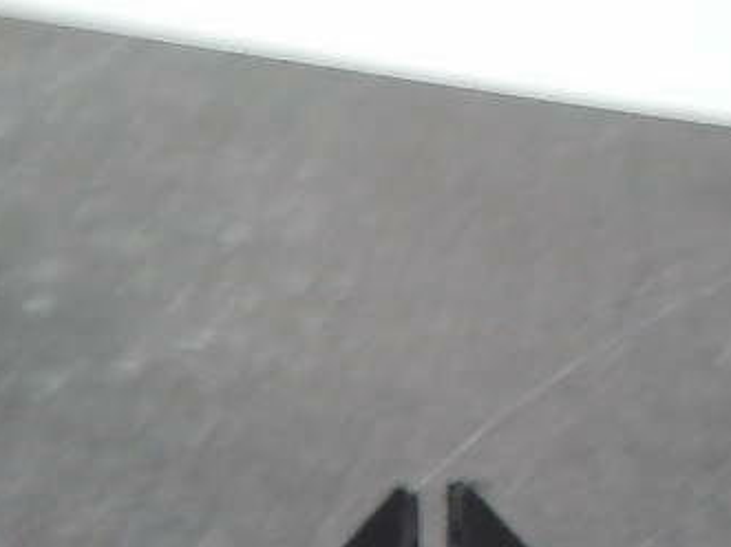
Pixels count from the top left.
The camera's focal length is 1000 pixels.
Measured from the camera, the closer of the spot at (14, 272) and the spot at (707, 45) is the spot at (14, 272).
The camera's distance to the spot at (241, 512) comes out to 319 mm.
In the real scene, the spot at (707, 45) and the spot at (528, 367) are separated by 383 mm, point to point.
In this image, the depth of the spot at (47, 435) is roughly 343 mm.
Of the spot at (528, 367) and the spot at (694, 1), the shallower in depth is the spot at (528, 367).
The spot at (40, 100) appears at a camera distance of 605 mm.
